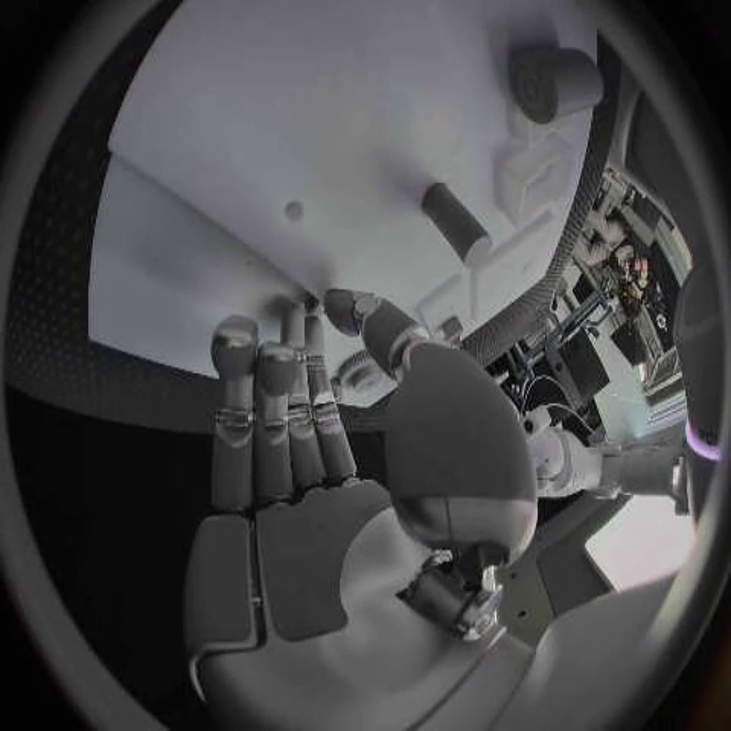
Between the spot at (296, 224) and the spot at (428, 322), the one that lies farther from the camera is the spot at (428, 322).
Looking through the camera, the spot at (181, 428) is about 7.4 in away.
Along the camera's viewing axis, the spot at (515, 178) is 3.5 in out.
